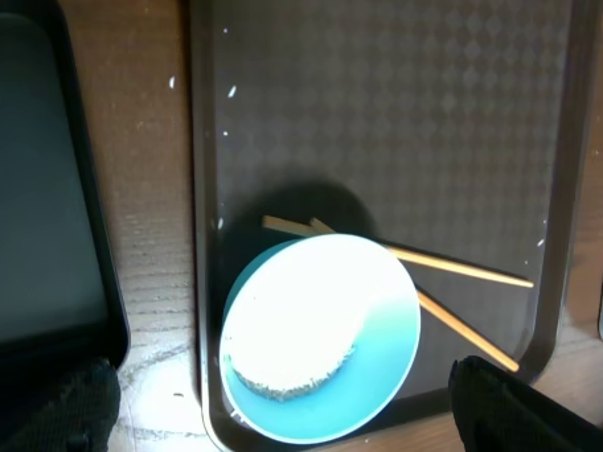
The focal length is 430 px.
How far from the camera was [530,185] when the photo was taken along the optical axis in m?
0.346

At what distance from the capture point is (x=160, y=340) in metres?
0.250

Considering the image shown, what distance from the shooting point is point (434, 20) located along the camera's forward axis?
28.5 cm

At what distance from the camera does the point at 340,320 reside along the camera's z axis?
0.286 metres

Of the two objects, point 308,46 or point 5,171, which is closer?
point 5,171

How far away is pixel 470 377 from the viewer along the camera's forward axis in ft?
0.298

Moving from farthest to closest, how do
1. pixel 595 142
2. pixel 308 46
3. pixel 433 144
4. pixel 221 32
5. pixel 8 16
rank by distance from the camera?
pixel 595 142 → pixel 433 144 → pixel 308 46 → pixel 221 32 → pixel 8 16

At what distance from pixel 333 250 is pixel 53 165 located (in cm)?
15.7

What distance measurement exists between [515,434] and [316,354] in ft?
0.705

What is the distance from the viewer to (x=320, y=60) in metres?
0.258

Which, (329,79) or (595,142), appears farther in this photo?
(595,142)

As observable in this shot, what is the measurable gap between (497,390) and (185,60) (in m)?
0.216

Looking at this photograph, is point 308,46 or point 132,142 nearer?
point 132,142

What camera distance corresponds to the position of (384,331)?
27.8 cm

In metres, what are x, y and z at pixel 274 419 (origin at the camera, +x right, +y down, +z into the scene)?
(-0.016, 0.115, 0.252)

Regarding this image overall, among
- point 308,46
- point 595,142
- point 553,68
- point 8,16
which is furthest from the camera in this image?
point 595,142

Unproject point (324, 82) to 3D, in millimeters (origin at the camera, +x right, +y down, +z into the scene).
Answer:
(14, -87, 262)

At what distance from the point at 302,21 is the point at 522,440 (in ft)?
0.781

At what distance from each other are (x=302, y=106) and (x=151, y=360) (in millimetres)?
176

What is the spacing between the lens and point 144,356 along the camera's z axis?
0.248m

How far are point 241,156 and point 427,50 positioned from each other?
0.146 meters

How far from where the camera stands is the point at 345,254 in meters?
0.258

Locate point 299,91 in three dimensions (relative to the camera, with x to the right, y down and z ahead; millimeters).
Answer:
(-2, -80, 256)
